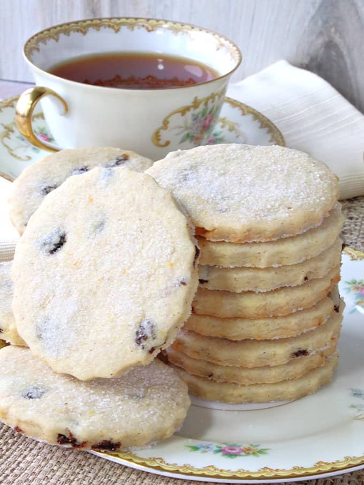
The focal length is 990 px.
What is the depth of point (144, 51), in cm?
48.7
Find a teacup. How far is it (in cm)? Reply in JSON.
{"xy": [118, 105], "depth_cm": 42.6}
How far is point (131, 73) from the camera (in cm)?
47.7
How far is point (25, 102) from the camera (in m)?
0.427
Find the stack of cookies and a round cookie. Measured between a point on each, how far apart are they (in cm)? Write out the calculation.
Stack of cookies: at (258, 271), depth: about 32.5 cm
Round cookie: at (103, 274), depth: about 32.5 cm
Offset across the image: about 5.1 cm
Depth offset = 32.5 - 32.5 = 0.0 cm
Total distance = sqrt(offset across the image^2 + depth offset^2) = sqrt(5.1^2 + 0.0^2) = 5.1 cm
